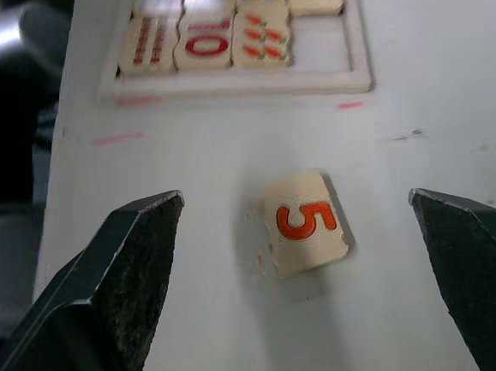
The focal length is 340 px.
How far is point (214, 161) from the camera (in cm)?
14.2
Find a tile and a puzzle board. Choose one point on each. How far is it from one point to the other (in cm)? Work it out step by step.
Tile: at (151, 36), depth ≈ 16.9 cm
Puzzle board: at (182, 42), depth ≈ 16.6 cm
Offset in the image plane ≈ 1.7 cm
Depth offset = 16.9 - 16.6 = 0.3 cm
Total distance = √(offset in the image plane² + depth offset²) = √(1.7² + 0.3²) = 1.7 cm
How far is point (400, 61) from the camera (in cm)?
16.0
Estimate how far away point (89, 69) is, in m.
0.168
